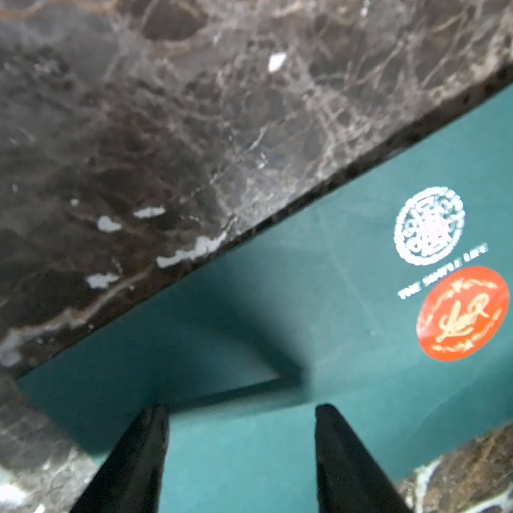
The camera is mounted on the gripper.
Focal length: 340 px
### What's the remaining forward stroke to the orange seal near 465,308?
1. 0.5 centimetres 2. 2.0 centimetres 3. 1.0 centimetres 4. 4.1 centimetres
2.

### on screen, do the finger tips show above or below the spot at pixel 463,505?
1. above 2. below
1.

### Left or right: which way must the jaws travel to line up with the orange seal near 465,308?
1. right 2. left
1.

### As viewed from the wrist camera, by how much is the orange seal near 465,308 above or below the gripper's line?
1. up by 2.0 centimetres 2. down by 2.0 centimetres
1.

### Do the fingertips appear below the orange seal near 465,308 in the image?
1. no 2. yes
2.

